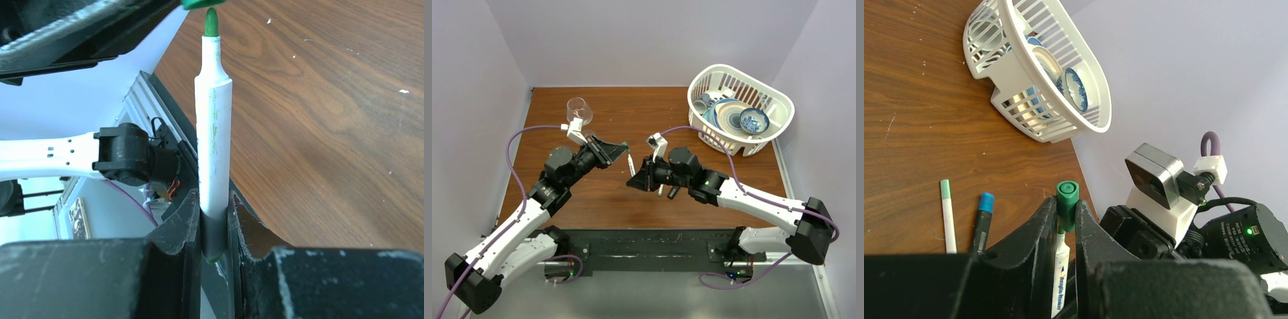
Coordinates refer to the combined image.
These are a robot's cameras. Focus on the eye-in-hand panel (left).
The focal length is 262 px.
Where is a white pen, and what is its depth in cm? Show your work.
Pixel: (214, 133)
Edges: (197, 135), (231, 134)
Apparent span = sqrt((231 - 197)^2 + (135 - 134)^2) = 34 px
Real span: about 1.2 cm
Depth = focal length * real span / apparent span = 262 * 1.2 / 34 = 9.2 cm
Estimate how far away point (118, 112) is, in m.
0.698
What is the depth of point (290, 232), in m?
0.334
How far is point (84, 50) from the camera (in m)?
0.116
